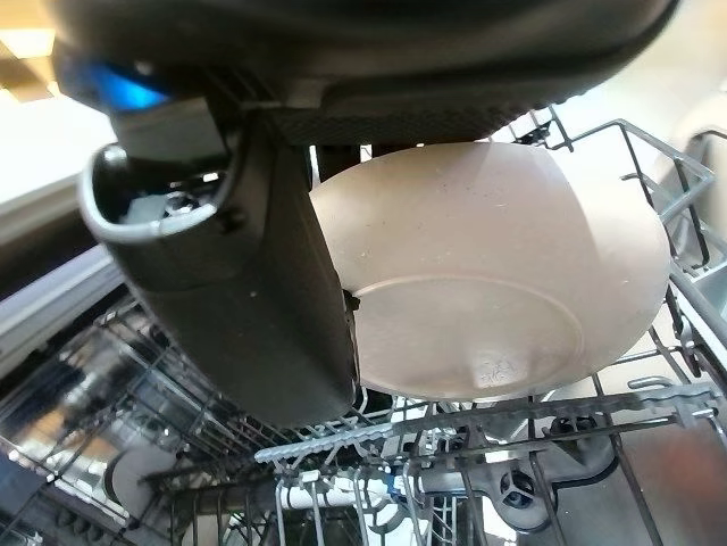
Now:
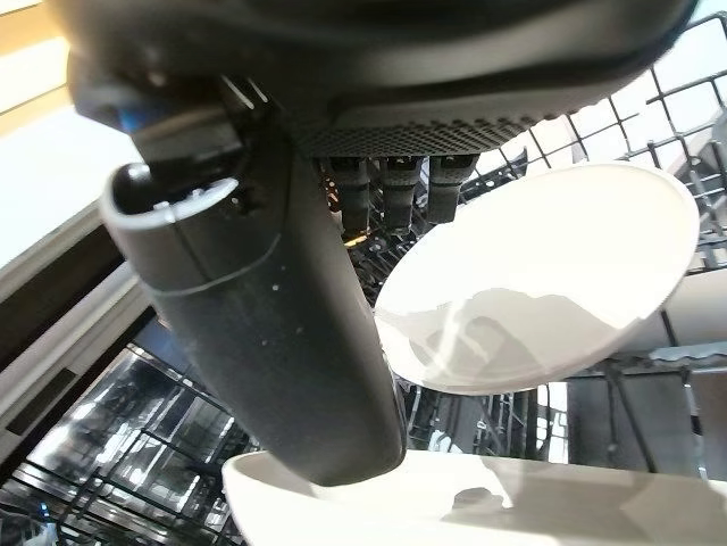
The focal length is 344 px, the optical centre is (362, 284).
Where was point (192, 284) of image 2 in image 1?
on the gripper
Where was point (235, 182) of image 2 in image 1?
moved
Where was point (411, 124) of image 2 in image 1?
on the gripper
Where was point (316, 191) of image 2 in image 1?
on the gripper
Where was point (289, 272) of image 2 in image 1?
on the gripper
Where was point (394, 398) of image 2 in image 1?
on the gripper
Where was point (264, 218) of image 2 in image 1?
on the gripper
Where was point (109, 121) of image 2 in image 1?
on the gripper
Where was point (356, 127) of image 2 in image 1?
on the gripper
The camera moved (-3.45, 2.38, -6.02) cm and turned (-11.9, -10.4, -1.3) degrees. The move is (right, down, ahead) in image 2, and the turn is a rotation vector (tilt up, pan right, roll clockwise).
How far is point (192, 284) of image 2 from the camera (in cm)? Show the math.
In image 1: it moves with the camera, so can't triangulate
Estimated depth ≈ 5.9 cm
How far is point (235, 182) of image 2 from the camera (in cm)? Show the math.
In image 1: it moved, so can't triangulate
Estimated depth ≈ 5.3 cm
